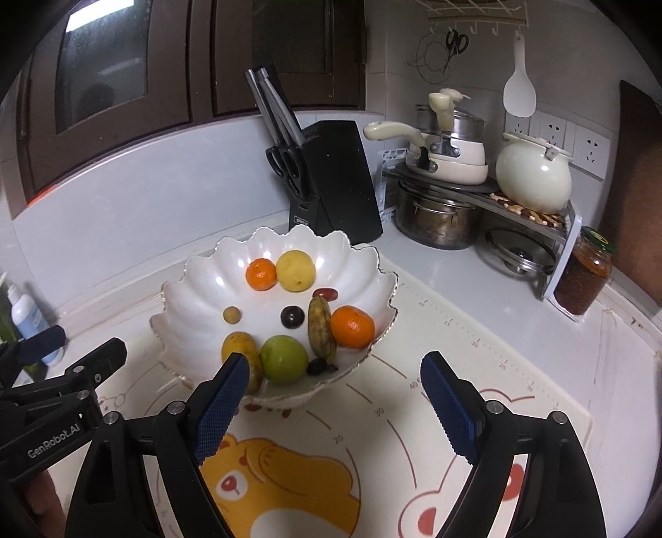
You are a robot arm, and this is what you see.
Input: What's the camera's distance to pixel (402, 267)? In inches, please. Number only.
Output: 16.8
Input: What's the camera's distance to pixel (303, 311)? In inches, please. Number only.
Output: 12.2
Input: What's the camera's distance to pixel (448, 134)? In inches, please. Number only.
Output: 14.3
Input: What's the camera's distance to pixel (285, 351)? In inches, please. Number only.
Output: 8.9
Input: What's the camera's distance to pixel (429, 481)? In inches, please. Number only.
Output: 6.5
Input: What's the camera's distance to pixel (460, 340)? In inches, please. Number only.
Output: 11.7
